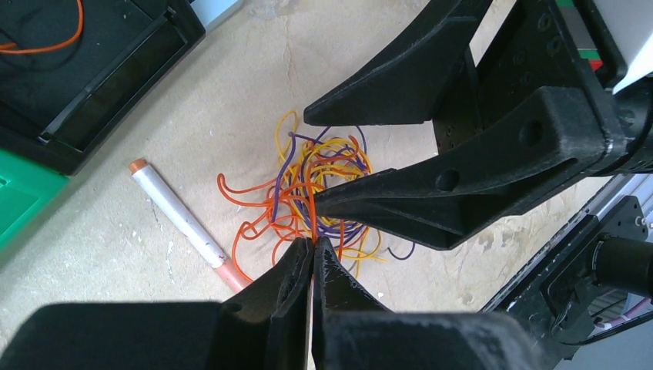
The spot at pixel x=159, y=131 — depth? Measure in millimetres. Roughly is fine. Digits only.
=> 230
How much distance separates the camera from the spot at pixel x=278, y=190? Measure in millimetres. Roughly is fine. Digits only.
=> 253
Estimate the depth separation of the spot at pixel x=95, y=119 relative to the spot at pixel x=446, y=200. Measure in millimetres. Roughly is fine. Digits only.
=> 29
